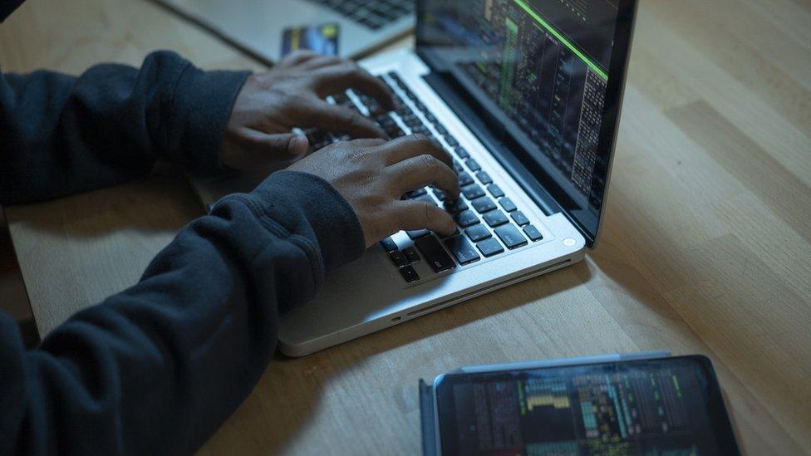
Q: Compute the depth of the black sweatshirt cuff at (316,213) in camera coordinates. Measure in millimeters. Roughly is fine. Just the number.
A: 828
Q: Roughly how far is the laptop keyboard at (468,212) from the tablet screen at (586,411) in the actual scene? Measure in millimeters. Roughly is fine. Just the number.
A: 201
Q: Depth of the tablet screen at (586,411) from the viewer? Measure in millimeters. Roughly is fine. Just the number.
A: 766
